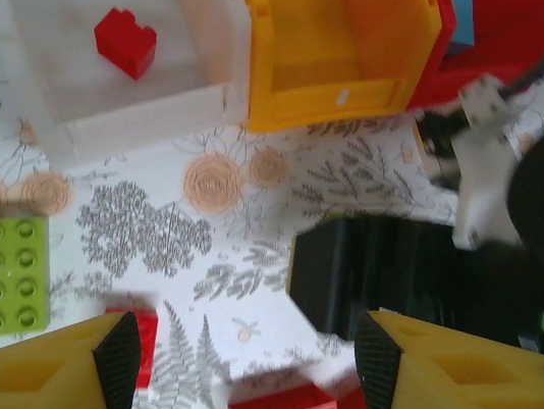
Would the horizontal pixel coordinate of the centre be larger than that of the red bin located at (511, 1)? Answer: no
To back away from the red bin located at (511, 1), should the gripper move toward the left or right side of the image? Answer: left
Would a sideways shift to the camera's left take the gripper away from or toward the green brick located at (14, 271)? Answer: toward
